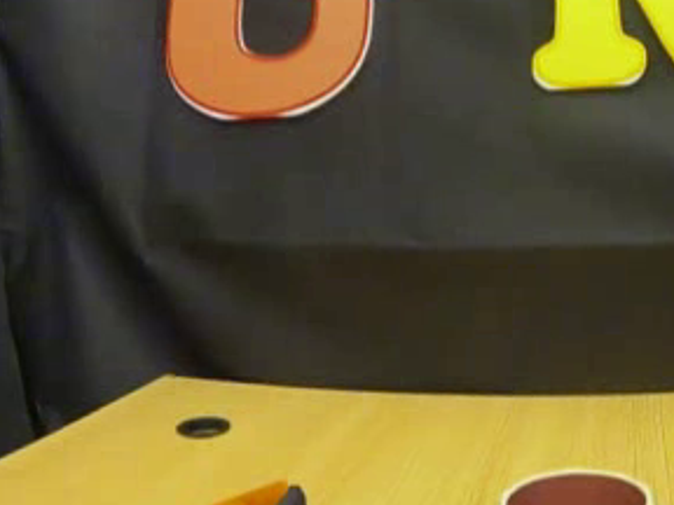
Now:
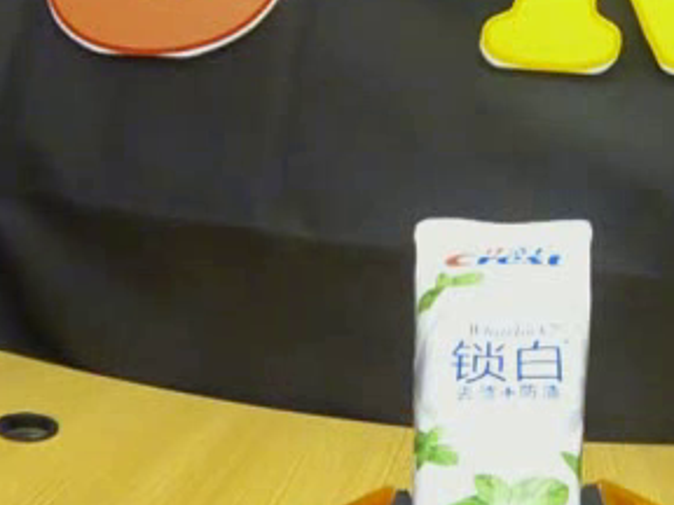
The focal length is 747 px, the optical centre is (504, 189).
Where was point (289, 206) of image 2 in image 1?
[400, 223]
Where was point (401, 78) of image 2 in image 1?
[473, 108]
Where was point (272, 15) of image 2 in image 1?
[362, 70]
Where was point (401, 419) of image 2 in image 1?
[511, 390]
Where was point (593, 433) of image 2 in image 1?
[668, 387]
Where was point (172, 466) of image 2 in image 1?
[329, 438]
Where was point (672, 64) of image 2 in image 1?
out of view
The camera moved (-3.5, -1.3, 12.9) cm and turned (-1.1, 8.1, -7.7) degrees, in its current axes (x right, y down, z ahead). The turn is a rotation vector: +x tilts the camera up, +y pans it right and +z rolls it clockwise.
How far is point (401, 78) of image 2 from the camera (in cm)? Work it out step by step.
Match in image 1: (473, 108)
Lens distortion: too large to triangulate
Depth by eye ~ 59.0 cm
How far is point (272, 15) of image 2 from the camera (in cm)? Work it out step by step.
Match in image 1: (362, 70)
Lens distortion: too large to triangulate
Depth by eye ~ 60.1 cm
